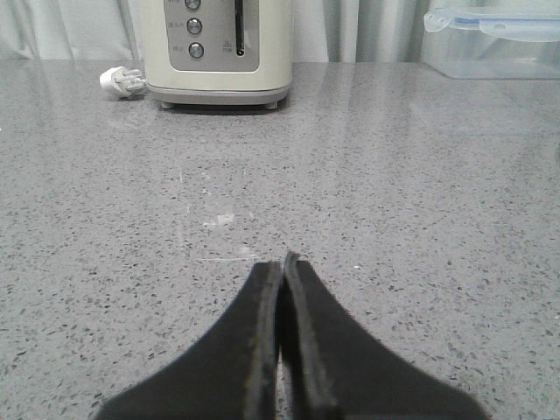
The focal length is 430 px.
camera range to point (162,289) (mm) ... 207
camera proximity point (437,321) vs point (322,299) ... point (322,299)
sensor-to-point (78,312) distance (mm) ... 193
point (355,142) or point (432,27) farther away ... point (432,27)
